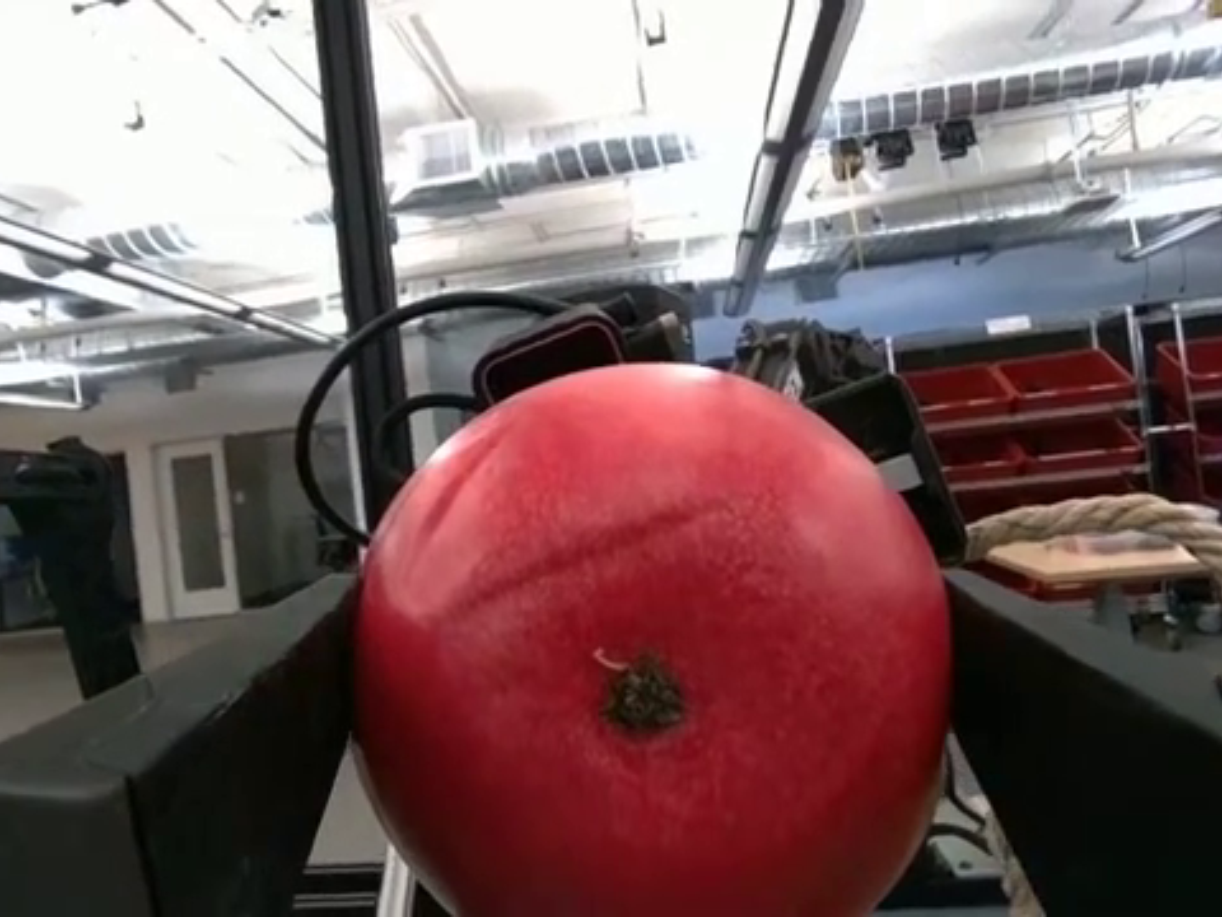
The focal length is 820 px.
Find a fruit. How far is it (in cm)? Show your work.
Position in the image: (650, 627)
Edges: (357, 640), (945, 640)
Size in pixels = 945 - 357 = 588 px
Actual size: about 6.5 cm
Distance from the camera = focal length * actual size / size in pixels = 820 * 6.5 / 588 = 9.1 cm
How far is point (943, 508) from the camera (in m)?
0.22
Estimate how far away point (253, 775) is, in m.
0.08
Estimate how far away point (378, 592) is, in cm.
9.4
